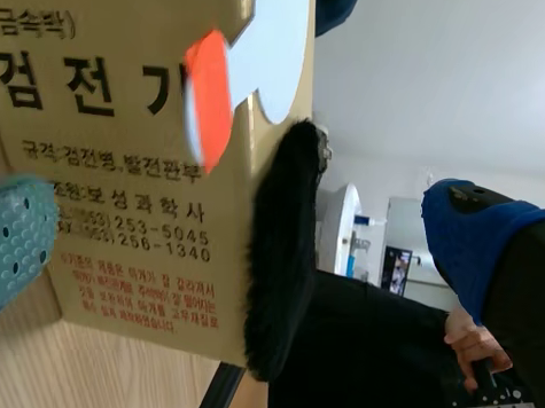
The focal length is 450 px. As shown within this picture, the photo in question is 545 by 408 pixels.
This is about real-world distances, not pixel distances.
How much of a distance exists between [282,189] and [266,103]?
0.03 meters

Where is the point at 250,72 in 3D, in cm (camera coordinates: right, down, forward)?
(-0.6, -3.9, 13.2)

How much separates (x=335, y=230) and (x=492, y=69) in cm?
105.6

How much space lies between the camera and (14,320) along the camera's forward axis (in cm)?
20.3

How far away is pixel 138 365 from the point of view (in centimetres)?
32.0

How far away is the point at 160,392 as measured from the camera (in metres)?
0.36

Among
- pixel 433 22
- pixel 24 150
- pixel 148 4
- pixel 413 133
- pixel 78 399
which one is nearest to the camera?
pixel 148 4

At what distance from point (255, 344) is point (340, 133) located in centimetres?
220.8

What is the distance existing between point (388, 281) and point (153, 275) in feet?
9.03

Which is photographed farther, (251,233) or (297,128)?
(297,128)

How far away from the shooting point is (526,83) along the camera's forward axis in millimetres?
1553

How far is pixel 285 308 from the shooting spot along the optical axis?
0.597ft

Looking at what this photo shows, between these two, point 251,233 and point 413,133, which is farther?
point 413,133

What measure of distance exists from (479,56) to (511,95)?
0.935ft

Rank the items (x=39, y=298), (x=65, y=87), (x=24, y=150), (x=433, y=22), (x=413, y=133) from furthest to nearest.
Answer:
(x=413, y=133) → (x=433, y=22) → (x=39, y=298) → (x=24, y=150) → (x=65, y=87)

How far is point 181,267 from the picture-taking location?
0.18 meters

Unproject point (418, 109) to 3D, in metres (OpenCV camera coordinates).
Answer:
(0.629, -0.409, 1.907)

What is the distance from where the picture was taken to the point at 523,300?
0.271ft

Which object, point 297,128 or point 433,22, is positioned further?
point 433,22

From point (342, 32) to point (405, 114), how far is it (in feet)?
2.00

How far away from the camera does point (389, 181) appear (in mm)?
2557

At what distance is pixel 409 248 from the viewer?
8.761 feet

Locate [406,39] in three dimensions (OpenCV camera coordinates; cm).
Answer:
(45.0, -55.3, 146.8)
